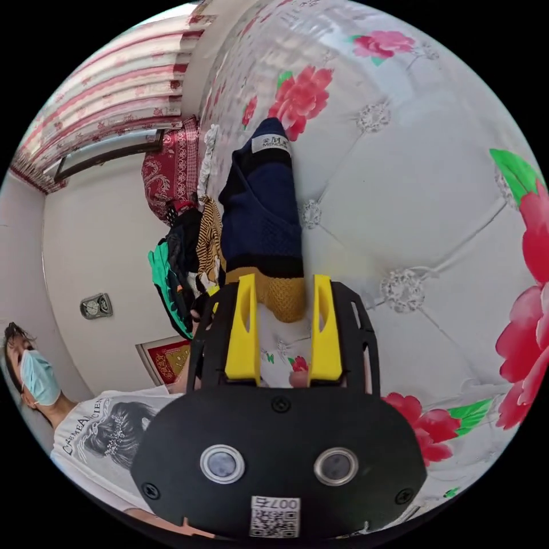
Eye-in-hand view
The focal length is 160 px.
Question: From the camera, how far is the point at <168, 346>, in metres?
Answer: Roughly 1.822 m.

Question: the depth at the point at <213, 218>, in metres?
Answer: Roughly 0.603 m from the viewpoint.

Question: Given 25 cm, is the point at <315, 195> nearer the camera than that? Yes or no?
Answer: yes

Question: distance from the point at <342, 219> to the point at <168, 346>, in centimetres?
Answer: Somewhere around 247.5 cm.

